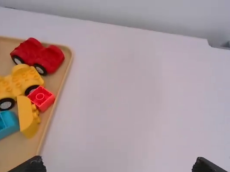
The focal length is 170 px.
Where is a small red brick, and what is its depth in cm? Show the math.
Pixel: (40, 98)
Endpoints: (34, 90), (50, 106)
Apparent size = sqrt((50 - 34)^2 + (106 - 90)^2) = 23 px
True size: about 3.8 cm
Depth = focal length * true size / apparent size = 170 * 3.8 / 23 = 28.1 cm
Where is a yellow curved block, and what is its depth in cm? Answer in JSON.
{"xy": [27, 115], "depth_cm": 25.2}
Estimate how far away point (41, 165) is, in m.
0.09
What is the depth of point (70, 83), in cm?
33.3
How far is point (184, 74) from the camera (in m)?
0.38
